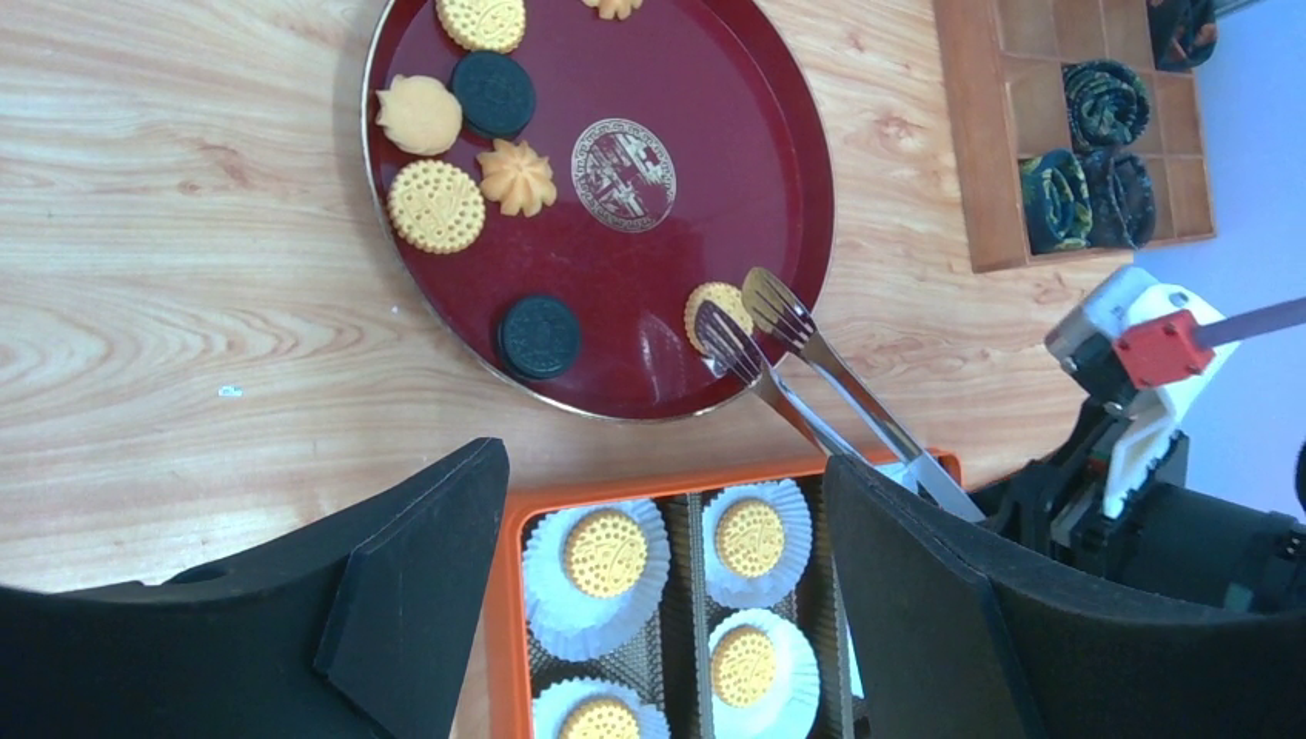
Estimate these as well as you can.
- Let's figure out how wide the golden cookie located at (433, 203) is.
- Around 5 centimeters
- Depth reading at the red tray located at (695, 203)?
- Around 43 centimeters
